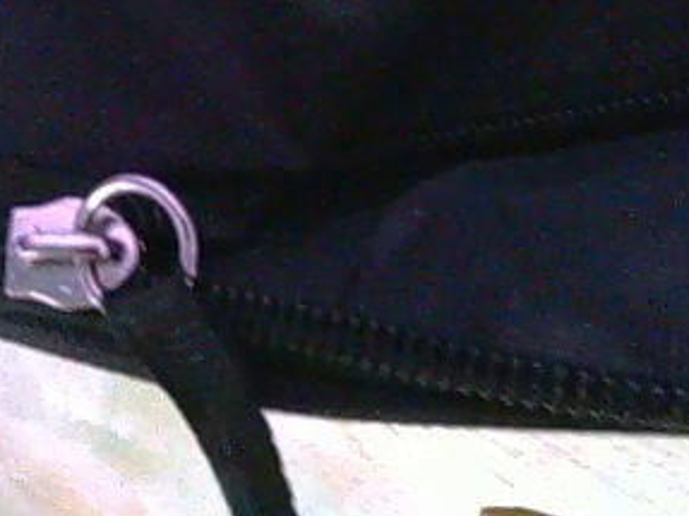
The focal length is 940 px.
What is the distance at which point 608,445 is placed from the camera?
0.150 m

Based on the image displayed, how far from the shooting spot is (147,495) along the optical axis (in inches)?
7.82

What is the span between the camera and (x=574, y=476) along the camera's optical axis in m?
0.153

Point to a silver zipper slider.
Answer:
[63,258]

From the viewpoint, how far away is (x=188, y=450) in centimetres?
19.1

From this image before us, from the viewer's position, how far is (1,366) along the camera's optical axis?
214 millimetres

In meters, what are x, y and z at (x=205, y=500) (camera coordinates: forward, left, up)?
(0.191, 0.028, -0.049)

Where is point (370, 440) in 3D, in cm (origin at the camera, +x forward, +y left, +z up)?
(17.0, -0.4, -3.2)

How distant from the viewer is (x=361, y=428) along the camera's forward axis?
0.559 feet

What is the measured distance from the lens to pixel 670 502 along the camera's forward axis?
5.76 inches

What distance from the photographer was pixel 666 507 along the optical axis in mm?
147
